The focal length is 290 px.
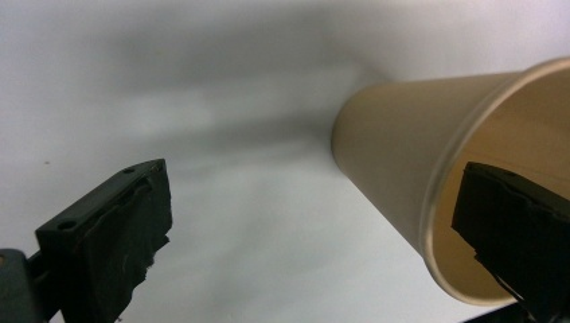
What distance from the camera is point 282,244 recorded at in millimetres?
158

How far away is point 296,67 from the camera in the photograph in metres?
0.131

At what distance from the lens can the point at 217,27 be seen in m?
0.118

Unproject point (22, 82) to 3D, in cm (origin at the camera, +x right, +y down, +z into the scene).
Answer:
(-9.6, -2.9, 10.6)

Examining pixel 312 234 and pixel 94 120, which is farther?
pixel 312 234

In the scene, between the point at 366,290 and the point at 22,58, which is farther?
the point at 366,290

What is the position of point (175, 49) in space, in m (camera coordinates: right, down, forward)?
(-0.044, -0.045, 0.116)

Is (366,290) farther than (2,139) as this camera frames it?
Yes

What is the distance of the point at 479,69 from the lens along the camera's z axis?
15.8cm

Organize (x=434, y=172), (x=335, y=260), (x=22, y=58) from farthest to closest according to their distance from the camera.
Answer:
(x=335, y=260), (x=22, y=58), (x=434, y=172)

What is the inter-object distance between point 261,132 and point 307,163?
0.029 metres

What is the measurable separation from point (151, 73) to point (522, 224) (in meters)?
0.127

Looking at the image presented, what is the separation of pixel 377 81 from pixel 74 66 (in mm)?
129

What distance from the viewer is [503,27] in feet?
0.506

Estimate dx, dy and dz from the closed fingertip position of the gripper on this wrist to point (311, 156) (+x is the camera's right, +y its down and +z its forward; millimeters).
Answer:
(3, -10, 33)

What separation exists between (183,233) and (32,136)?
0.235ft

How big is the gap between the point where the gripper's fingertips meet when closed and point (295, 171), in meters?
0.033

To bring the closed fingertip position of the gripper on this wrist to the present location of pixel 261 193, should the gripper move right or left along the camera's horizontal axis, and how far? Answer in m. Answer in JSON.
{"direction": "left", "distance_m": 0.021}

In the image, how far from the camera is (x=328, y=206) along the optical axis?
158 millimetres

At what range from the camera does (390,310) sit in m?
0.196

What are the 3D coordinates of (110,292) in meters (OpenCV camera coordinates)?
(-0.038, 0.029, 0.064)

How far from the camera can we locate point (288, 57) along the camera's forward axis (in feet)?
0.422

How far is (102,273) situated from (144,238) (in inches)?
0.61

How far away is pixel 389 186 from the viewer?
0.092 m

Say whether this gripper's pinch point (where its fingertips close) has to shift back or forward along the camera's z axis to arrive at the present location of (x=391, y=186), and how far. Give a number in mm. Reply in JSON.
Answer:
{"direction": "back", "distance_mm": 23}

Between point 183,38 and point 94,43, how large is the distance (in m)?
0.032

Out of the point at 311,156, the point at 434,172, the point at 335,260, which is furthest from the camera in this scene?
the point at 335,260
